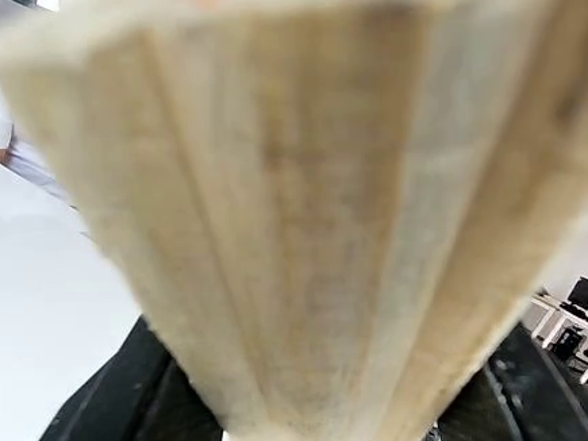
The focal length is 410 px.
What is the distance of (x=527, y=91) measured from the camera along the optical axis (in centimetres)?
4.0

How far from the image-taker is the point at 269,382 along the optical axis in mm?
61

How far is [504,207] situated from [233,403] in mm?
52

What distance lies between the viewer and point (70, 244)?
2.441 feet

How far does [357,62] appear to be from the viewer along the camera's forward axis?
39mm

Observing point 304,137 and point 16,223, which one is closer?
point 304,137

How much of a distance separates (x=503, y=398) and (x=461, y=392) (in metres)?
0.012

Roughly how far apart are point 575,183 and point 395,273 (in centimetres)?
2.2

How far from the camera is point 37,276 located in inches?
23.77

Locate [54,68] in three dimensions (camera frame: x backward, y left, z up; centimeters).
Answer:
(-4.4, 2.4, 1.5)

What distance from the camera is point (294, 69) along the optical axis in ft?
0.132

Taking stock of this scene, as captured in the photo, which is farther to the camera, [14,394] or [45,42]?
[14,394]

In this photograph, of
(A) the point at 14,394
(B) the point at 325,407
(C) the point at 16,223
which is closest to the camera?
(B) the point at 325,407

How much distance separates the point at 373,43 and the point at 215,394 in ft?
0.184

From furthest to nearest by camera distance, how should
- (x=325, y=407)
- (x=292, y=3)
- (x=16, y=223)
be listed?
(x=16, y=223)
(x=325, y=407)
(x=292, y=3)

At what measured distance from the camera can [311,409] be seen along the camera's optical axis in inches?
2.52

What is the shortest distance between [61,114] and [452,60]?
40 mm

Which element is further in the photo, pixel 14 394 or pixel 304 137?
pixel 14 394

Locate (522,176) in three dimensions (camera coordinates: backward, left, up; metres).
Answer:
(-0.043, -0.024, 0.005)

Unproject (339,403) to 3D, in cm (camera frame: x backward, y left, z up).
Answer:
(-6.3, -0.7, -2.9)

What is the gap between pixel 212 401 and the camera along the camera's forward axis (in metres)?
0.068

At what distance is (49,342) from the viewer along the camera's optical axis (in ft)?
1.617
